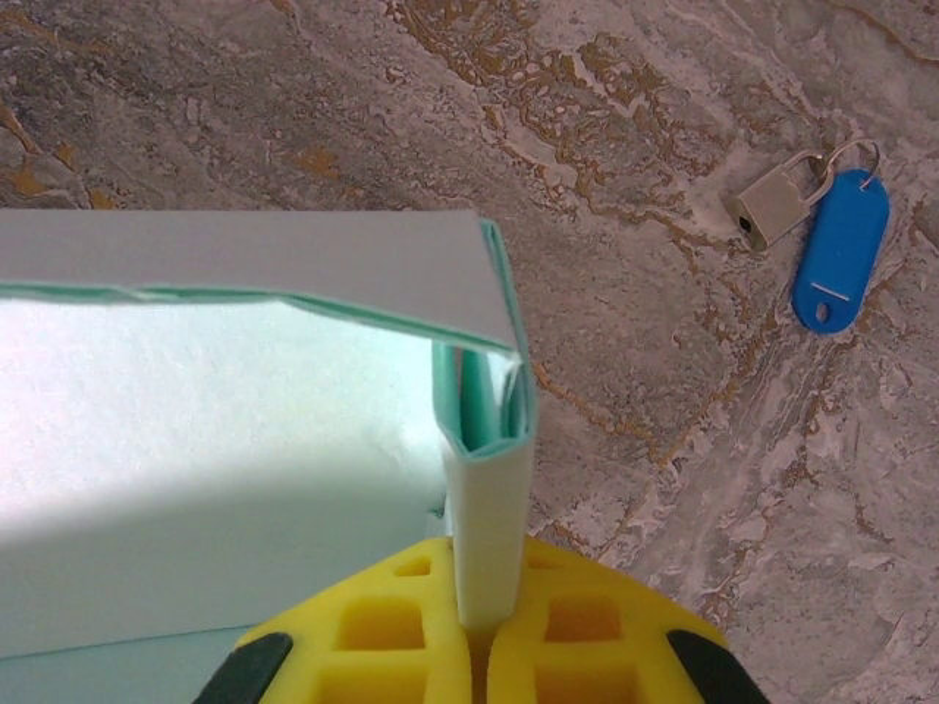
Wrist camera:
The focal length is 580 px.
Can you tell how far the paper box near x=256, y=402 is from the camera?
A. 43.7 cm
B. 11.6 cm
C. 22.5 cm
B
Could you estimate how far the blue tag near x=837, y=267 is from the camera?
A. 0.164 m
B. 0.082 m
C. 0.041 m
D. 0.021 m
A
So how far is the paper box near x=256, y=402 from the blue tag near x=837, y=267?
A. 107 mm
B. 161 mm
B
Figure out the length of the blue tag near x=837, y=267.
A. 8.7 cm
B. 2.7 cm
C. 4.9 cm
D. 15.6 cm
C
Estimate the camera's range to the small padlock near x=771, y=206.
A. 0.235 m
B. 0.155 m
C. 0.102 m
B
